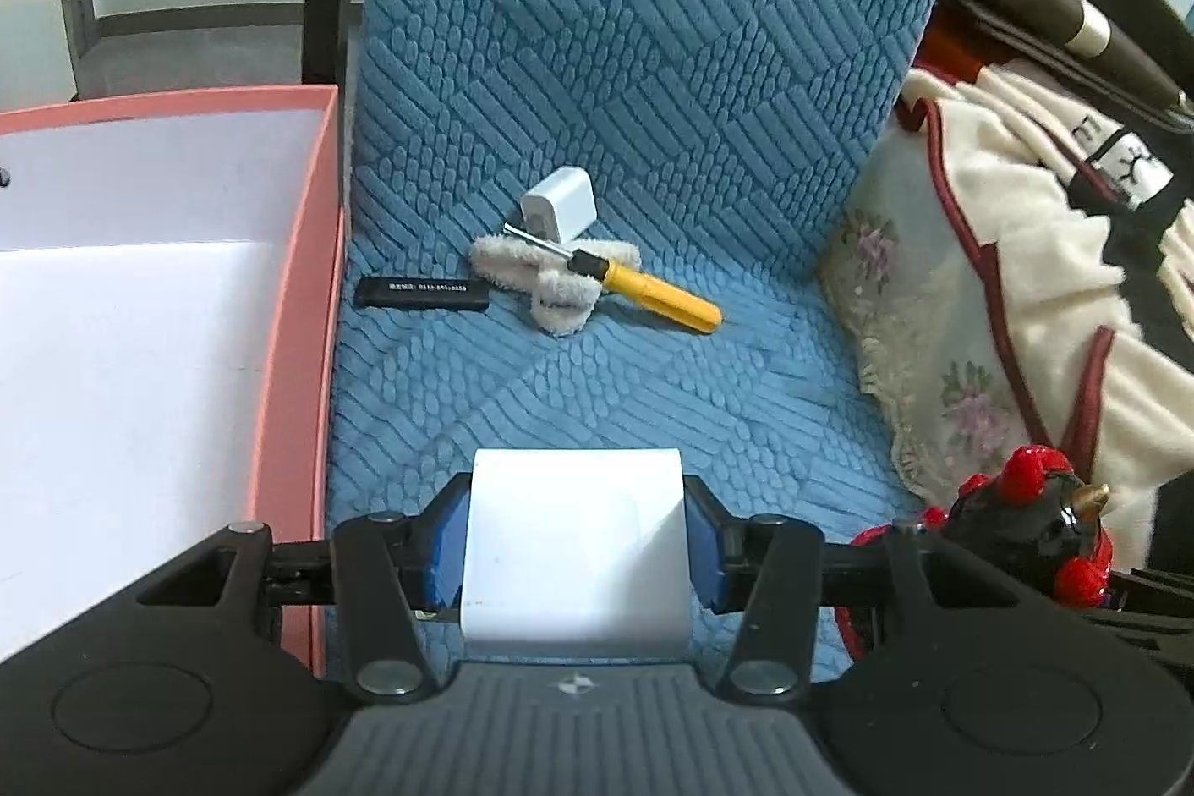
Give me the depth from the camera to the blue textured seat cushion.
Estimated at 33.7 cm.
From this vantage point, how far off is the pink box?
Around 35.2 cm.
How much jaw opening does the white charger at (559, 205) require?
Around 5.3 cm, I'd say.
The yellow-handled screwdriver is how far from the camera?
Estimated at 40.4 cm.
